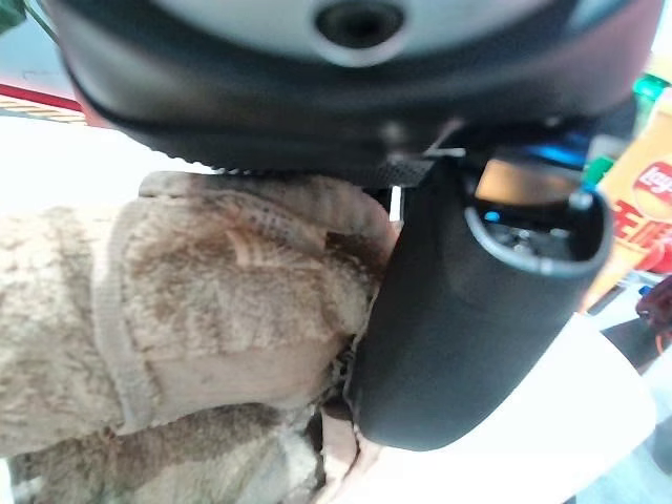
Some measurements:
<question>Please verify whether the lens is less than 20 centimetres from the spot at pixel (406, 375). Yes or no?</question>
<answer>yes</answer>
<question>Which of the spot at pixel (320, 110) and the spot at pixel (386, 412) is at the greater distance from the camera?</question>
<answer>the spot at pixel (386, 412)</answer>
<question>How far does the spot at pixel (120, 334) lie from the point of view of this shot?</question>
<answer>roughly 6.4 centimetres</answer>
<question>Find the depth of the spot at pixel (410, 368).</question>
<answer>roughly 6.5 centimetres</answer>
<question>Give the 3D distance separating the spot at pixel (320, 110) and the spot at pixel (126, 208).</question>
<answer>roughly 4.6 centimetres</answer>
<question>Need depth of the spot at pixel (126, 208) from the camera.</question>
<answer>roughly 6.5 centimetres</answer>
